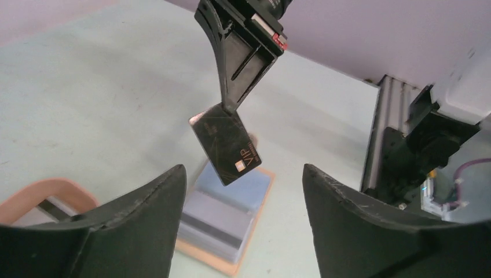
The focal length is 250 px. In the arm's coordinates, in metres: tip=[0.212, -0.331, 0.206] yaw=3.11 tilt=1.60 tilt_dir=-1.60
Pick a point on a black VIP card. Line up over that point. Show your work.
Black VIP card: at (219, 128)
Going straight down, the gripper lands at: (219, 262)
Error right in the picture ~ -0.016 m
Error up in the picture ~ 0.105 m
Picture right, in the arm's axes = (cos(yaw), sin(yaw)) = (cos(3.11), sin(3.11)) = (-1.000, 0.032)
Picture up, in the arm's axes = (-sin(yaw), cos(yaw)) = (-0.032, -1.000)
Move = error right * picture right + error up * picture up = -0.016 * (-1.000, 0.032) + 0.105 * (-0.032, -1.000) = (0.013, -0.106) m
New position = tip + move = (0.212, -0.331) + (0.013, -0.106) = (0.225, -0.437) m
Distance to move = sqrt(0.013**2 + (-0.106)**2) = 0.107 m
Lined up before moving (within 0.02 m)? 0.107 >= 0.02, so no
